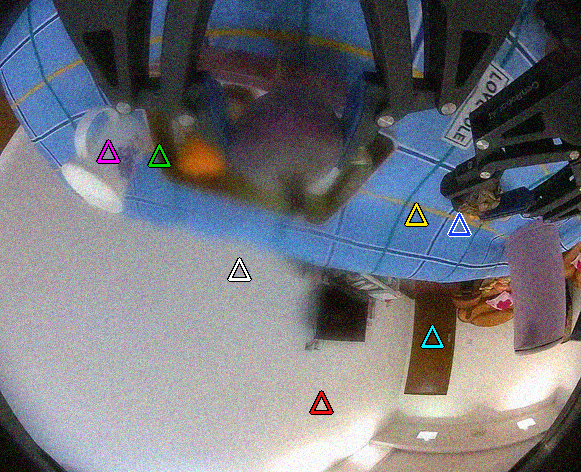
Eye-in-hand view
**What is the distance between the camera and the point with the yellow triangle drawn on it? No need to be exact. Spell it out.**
Twenty-seven centimetres.

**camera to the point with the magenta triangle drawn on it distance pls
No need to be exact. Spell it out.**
Seventeen centimetres.

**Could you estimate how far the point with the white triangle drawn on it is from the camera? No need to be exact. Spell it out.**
One hundred thirty-six centimetres.

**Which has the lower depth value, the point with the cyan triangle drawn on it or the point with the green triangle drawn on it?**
The point with the green triangle drawn on it.

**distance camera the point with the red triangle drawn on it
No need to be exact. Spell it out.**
One hundred fifty-seven centimetres.

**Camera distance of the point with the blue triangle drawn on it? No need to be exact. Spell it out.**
Twenty-six centimetres.

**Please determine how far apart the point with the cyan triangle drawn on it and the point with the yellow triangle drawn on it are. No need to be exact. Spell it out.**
Four hundred forty-three centimetres.

